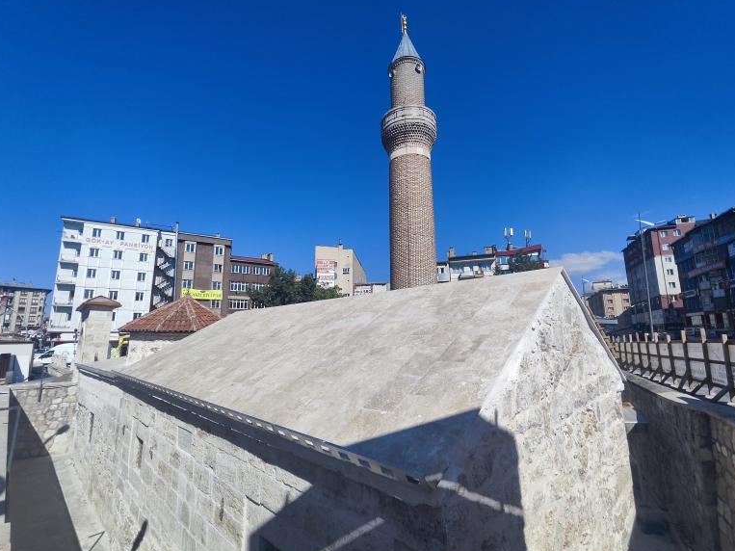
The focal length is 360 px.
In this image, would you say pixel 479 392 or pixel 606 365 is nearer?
pixel 479 392

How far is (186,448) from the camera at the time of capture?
5.61 metres

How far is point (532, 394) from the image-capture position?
3.58 meters

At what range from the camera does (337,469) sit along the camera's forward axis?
2.95 metres

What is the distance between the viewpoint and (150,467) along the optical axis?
267 inches

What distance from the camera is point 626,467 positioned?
5468 millimetres

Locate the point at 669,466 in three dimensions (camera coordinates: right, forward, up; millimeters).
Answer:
(6788, 8037, -4307)

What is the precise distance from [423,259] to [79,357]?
54.2 ft

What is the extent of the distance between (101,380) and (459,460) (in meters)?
12.2

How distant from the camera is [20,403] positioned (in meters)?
15.0

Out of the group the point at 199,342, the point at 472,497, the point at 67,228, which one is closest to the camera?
the point at 472,497

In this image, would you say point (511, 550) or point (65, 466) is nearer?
point (511, 550)

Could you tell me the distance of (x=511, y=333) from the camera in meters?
3.56

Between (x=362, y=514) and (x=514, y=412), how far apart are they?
1585 millimetres

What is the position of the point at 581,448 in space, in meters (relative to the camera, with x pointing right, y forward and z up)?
(2.66, 4.46, -2.15)

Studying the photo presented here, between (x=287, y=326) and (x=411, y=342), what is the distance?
3.59 meters

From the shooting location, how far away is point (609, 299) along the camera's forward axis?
73.9m

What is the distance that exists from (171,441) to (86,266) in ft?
140

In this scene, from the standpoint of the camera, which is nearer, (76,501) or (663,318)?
(76,501)

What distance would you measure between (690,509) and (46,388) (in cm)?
2117

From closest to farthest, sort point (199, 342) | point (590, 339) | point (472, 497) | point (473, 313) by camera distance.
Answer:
point (472, 497)
point (473, 313)
point (590, 339)
point (199, 342)

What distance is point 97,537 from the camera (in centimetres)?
899

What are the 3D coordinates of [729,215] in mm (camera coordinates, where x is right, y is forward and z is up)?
(32862, 32587, 5432)
